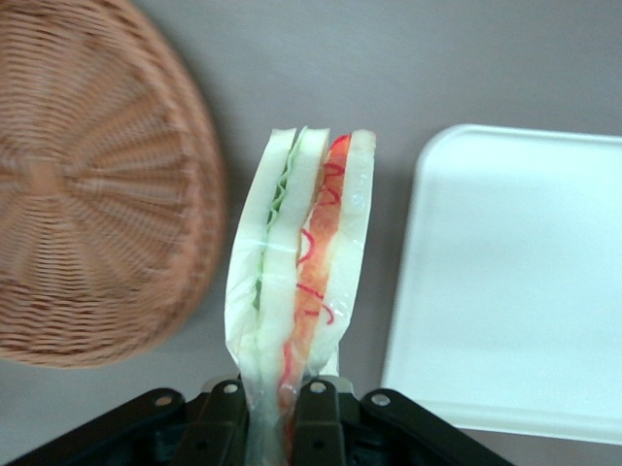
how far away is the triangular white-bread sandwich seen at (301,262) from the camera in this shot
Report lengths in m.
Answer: 0.133 meters
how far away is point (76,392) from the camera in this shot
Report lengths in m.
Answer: 0.373 meters
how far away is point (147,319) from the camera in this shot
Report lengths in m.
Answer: 0.289 meters
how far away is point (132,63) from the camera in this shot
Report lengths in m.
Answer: 0.254 meters
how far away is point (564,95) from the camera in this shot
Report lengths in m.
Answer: 0.261 meters
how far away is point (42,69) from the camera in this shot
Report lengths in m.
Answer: 0.264 meters
